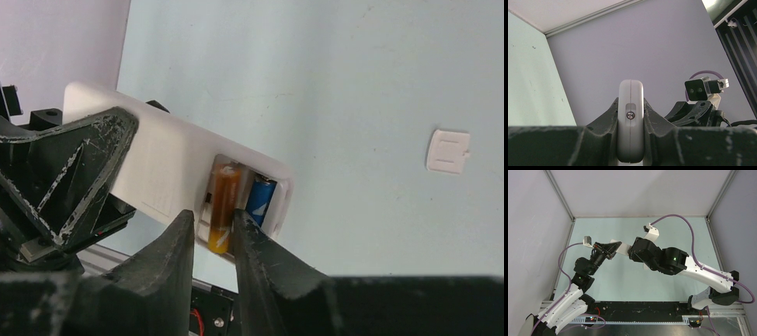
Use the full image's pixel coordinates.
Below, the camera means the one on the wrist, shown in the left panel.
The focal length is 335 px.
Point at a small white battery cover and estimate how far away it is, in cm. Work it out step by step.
Location: (448, 150)
Edge pixels: (445, 171), (451, 130)
Span in pixels = sqrt((451 - 445)^2 + (171 - 130)^2) = 41 px
Real span ≈ 4.8 cm
Distance from the camera = focal length * real span / span in pixels = 335 * 4.8 / 41 = 39.2 cm
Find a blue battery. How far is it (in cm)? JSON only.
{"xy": [261, 198], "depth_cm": 14.1}
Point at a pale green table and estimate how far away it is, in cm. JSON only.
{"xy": [349, 85], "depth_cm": 45.4}
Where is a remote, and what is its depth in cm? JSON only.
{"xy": [155, 159], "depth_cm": 16.0}
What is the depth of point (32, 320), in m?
0.032
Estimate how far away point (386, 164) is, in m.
0.421
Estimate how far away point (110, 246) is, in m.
0.681
